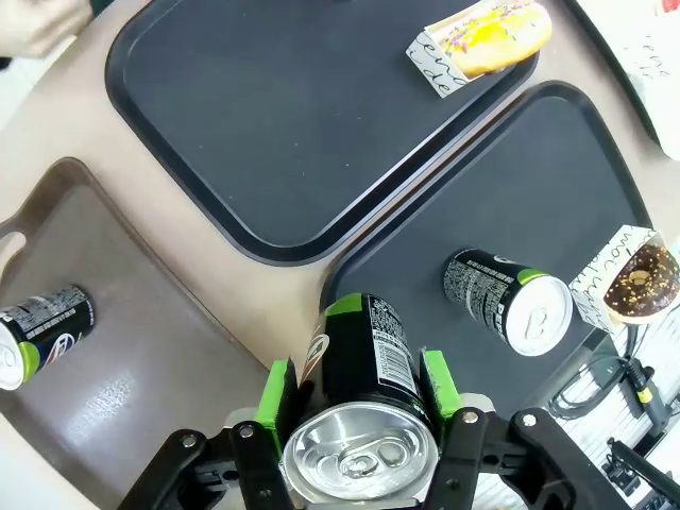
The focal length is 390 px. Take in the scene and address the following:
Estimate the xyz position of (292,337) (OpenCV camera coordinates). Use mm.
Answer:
(-39, 64, 316)

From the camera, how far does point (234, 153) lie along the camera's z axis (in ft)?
0.94

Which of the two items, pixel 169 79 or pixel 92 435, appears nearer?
pixel 169 79

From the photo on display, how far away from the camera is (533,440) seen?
0.08 metres

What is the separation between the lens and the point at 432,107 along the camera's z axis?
0.30 meters

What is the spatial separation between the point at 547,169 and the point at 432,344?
19.5 cm

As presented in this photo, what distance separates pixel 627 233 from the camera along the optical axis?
12.70 inches

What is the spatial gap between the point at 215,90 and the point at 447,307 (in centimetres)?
26.7

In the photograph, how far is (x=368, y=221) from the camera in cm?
30.7

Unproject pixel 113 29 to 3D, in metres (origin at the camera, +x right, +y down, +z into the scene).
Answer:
(-0.198, -0.202, 0.252)

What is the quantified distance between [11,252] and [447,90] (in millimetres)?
417

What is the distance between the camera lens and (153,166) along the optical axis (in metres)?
0.28

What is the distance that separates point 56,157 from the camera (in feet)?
0.87

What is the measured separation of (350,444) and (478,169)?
0.889ft

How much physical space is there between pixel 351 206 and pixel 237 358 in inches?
6.26

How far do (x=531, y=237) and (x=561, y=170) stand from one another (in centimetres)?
7.3

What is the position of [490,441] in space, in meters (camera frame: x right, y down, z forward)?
(0.041, 0.049, 0.092)

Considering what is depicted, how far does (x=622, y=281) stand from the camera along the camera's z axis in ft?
0.97

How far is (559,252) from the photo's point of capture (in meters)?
0.33

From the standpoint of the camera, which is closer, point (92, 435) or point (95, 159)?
point (95, 159)
